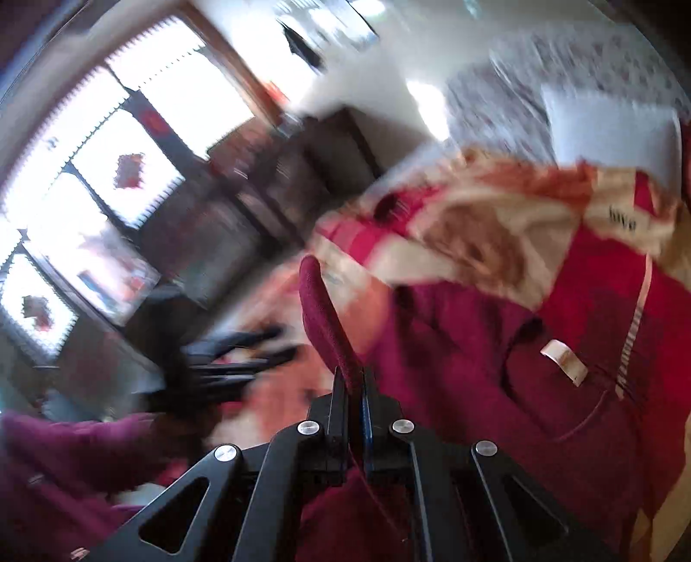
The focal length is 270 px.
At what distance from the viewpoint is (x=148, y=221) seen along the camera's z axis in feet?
5.58

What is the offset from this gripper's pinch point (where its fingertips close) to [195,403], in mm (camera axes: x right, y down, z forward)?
(-131, 50, 64)

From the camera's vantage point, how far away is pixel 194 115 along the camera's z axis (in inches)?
61.27

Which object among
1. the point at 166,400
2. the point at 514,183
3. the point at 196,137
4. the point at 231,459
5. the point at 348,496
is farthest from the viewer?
the point at 196,137

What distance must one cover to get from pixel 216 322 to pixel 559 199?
7.920 ft

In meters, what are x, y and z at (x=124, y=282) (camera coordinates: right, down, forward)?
(-2.079, -0.202, 1.858)

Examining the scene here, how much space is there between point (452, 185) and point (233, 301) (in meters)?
2.15

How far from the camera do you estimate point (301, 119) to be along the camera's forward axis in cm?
163.9

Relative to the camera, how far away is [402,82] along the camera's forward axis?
3.253ft

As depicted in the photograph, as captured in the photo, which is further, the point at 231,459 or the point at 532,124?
the point at 532,124

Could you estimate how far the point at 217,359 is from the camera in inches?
11.44

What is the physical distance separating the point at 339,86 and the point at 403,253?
1.59m

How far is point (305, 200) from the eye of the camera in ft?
7.56

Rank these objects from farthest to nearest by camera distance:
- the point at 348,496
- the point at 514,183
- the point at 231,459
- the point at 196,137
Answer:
1. the point at 196,137
2. the point at 514,183
3. the point at 348,496
4. the point at 231,459

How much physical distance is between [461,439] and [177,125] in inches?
101.30

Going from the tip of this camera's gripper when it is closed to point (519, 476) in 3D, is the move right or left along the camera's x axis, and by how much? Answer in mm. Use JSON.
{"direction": "right", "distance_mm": 47}

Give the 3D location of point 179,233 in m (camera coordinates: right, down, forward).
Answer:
(-1.416, -0.598, 1.891)

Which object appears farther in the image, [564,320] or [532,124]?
[532,124]

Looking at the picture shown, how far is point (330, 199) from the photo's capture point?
7.874 feet

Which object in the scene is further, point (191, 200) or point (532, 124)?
point (191, 200)

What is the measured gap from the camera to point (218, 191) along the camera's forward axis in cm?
189.3

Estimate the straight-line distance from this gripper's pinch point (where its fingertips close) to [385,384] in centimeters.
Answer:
16.3

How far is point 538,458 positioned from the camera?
14.6cm

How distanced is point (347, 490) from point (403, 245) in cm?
33.7

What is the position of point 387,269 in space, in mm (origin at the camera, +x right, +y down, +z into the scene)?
(62, -51, 394)

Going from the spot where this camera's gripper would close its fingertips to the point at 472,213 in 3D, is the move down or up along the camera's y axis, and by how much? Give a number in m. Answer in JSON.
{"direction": "up", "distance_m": 0.173}

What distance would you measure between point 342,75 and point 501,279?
1.64 meters
